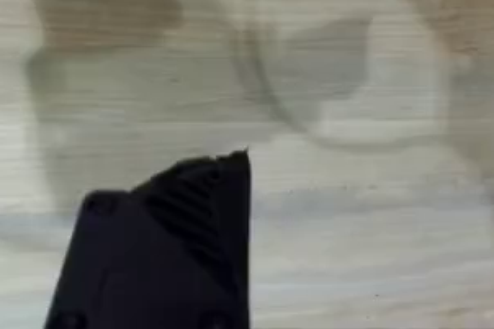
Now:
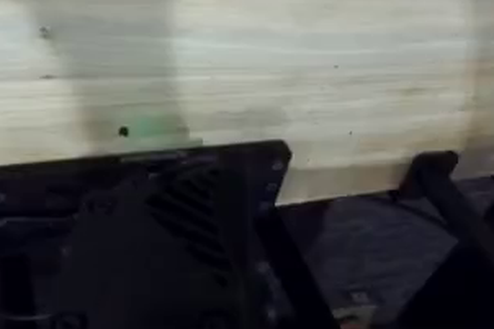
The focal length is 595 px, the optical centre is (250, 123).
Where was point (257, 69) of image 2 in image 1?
[306, 304]
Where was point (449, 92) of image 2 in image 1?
[492, 309]
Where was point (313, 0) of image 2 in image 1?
[346, 240]
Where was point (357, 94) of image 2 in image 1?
[403, 319]
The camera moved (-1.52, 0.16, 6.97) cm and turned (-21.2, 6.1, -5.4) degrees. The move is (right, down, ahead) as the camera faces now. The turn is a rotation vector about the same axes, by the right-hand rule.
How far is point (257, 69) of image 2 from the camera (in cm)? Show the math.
In image 1: (306, 304)
Lens distortion: small
With the camera's turn undone = (306, 304) rotated by (21.2, -6.1, 5.4) degrees = (235, 80)
Shift in x = 235 - 257 = -22 px
Pixels from centre = 235 - 250 = -15 px
Depth = (focal length * move right - pixels from centre * move ahead) / shift = (595 * (-1.52) - (-15) * 6.97) / (-22) = (-904.4 - (-104.55)) / (-22) = -799.85 / (-22) = 36.4 cm
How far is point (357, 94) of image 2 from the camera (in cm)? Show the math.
In image 1: (403, 319)
Lens distortion: small
With the camera's turn undone = (403, 319) rotated by (21.2, -6.1, 5.4) degrees = (323, 100)
Shift in x = 323 - 357 = -34 px
Pixels from centre = 323 - 250 = 73 px
Depth = (focal length * move right - pixels from centre * move ahead) / shift = (595 * (-1.52) - 73 * 6.97) / (-34) = (-904.4 - 508.81) / (-34) = -1413.21 / (-34) = 41.6 cm
